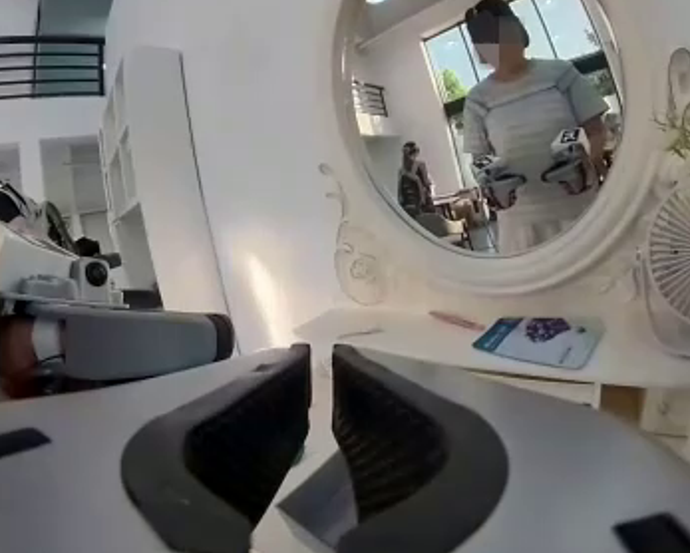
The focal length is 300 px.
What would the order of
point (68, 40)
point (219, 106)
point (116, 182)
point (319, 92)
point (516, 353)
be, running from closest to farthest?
point (516, 353) < point (319, 92) < point (219, 106) < point (116, 182) < point (68, 40)

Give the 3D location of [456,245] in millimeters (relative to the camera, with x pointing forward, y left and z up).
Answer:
(503, -191, 48)

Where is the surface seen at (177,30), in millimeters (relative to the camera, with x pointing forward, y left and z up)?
(925, 758, 1076)

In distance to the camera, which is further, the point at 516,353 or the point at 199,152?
the point at 199,152

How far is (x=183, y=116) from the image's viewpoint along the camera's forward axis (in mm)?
1002

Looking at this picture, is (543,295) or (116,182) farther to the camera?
(116,182)

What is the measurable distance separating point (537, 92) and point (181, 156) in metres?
1.184

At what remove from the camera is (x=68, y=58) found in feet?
6.778

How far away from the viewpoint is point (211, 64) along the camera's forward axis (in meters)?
0.817

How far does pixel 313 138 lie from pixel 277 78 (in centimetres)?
21.3

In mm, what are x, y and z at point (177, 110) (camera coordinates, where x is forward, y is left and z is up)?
(981, 690, 655)

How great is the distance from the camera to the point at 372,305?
2.053ft

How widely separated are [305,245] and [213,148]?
0.561m

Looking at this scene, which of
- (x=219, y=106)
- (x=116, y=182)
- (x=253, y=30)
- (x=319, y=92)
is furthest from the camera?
(x=116, y=182)

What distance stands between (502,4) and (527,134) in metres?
0.208

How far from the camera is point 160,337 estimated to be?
12.3cm

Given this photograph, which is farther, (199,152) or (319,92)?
(199,152)

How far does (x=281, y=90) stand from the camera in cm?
64.2

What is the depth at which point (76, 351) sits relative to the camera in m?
0.109

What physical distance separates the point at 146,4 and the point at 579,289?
2451mm

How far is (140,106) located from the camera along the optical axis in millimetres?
873

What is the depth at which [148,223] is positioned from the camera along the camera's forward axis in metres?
0.965

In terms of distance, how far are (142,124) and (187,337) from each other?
47.06 inches
